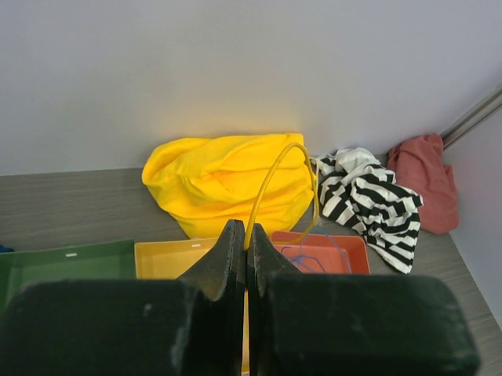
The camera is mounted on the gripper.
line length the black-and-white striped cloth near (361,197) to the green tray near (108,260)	0.48m.
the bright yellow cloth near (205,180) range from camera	0.48m.
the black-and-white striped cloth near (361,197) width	0.14m.
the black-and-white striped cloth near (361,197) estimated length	0.28m.
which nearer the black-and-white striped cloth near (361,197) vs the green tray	The green tray.
